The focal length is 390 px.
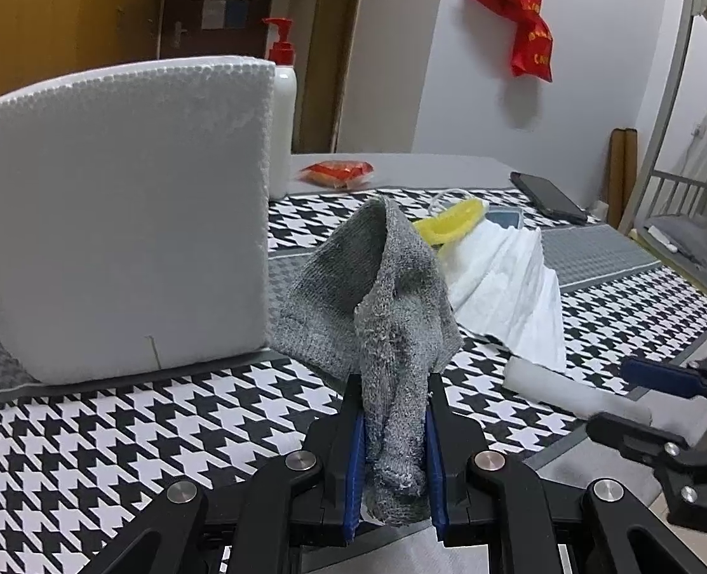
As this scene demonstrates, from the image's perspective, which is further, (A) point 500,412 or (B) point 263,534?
(A) point 500,412

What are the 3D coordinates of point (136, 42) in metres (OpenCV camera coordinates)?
(-1.424, -1.524, 1.837)

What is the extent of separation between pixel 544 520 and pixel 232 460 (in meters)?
0.15

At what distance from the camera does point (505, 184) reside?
1.908ft

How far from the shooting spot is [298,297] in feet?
0.40

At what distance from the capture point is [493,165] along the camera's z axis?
0.67 metres

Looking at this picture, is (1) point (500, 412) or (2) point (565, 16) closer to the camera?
(1) point (500, 412)

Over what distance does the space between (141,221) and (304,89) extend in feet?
9.37

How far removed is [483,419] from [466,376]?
0.111ft

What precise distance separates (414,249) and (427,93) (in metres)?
1.45

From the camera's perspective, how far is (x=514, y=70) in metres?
1.33

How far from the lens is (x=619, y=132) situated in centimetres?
180.9

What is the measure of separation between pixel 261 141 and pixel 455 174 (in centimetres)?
47.6

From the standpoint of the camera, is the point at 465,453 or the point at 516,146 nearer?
the point at 465,453

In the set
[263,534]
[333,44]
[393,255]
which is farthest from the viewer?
[333,44]

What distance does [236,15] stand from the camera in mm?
2890

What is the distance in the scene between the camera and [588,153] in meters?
1.82

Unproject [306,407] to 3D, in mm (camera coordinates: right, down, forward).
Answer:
(-26, 65, 204)

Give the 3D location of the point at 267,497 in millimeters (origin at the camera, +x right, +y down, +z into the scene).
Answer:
(-18, 42, 69)

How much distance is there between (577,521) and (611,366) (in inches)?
9.44

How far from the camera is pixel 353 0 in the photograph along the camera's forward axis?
1.87 metres

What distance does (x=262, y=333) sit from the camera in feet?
0.72

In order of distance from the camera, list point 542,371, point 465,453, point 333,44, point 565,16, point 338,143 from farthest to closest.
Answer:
point 333,44, point 338,143, point 565,16, point 542,371, point 465,453
